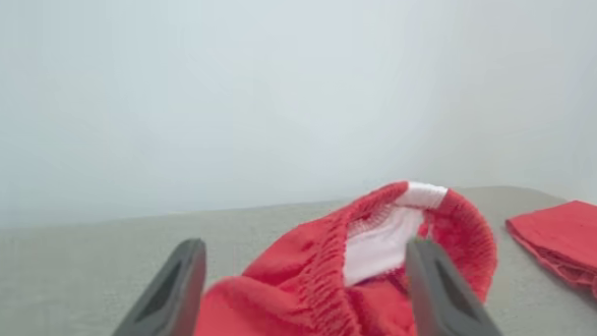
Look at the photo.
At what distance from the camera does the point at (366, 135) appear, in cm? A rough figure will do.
It's 61 cm away.

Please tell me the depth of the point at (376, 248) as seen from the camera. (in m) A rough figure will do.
It's 0.22 m away.

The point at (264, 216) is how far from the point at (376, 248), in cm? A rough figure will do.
The distance is about 20 cm.

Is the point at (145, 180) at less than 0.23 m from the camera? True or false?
False.

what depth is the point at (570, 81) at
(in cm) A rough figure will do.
Approximately 74 cm.

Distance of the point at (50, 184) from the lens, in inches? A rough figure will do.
Looks like 18 in.

